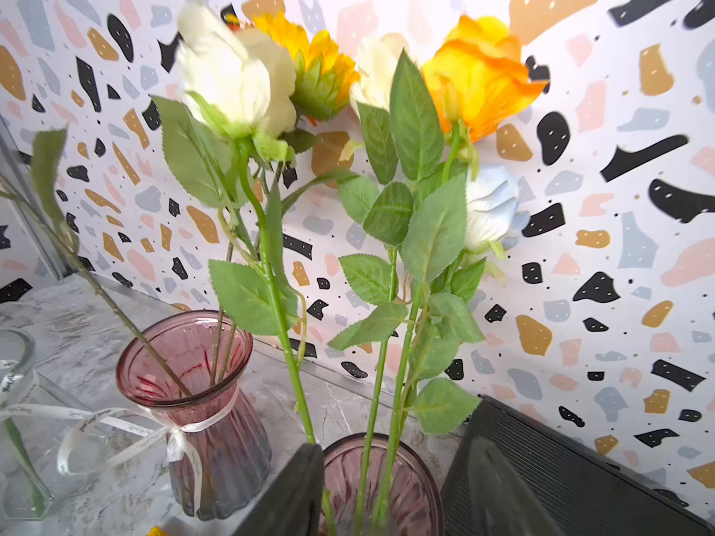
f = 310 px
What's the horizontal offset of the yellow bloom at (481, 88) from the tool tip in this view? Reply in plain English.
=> With respect to the gripper tips, the lateral displacement of the yellow bloom at (481, 88) is 46 millimeters to the right.
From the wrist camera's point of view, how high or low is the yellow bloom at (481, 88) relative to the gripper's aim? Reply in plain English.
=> Aligning the fingers with the yellow bloom at (481, 88), as seen in the wrist camera, takes a vertical move of 98 millimeters up.
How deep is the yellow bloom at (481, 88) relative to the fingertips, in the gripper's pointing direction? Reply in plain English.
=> The forward distance from the fingertips along the gripper's pointing direction to the yellow bloom at (481, 88) is 146 millimeters.
